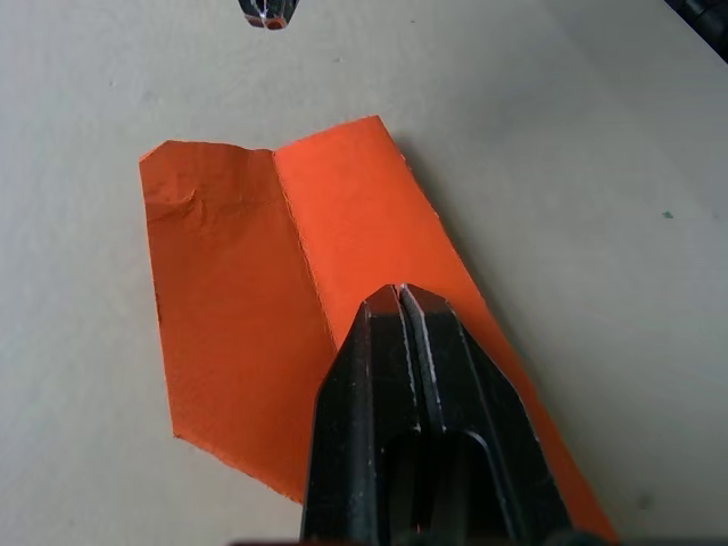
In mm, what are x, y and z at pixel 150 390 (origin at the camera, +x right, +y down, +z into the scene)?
(-51, 28, 107)

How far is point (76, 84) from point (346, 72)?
92mm

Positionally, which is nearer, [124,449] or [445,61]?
[124,449]

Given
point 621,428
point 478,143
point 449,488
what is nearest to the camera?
point 449,488

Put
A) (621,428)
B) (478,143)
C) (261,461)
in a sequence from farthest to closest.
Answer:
(478,143) → (621,428) → (261,461)

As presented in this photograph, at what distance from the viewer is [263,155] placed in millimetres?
132

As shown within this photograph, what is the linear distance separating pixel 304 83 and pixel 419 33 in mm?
49

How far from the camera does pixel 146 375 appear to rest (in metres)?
0.11

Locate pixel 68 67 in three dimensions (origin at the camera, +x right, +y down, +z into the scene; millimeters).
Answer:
(-103, -71, 153)

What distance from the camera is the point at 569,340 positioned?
0.11 meters

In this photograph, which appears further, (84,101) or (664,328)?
(84,101)

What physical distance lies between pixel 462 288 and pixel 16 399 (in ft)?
0.35

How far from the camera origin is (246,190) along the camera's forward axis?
0.402 ft

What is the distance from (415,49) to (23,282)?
14.5 cm

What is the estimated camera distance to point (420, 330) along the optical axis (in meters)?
0.07

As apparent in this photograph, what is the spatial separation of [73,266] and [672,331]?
16.0 centimetres

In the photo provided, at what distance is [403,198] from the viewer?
0.399 ft

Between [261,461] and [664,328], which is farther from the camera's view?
[664,328]

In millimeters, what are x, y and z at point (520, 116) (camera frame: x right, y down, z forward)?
(52, -52, 149)

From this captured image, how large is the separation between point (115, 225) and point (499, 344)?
0.11 metres

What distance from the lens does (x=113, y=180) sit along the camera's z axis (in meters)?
0.14

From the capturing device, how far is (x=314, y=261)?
11.7cm

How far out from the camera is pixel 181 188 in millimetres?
114
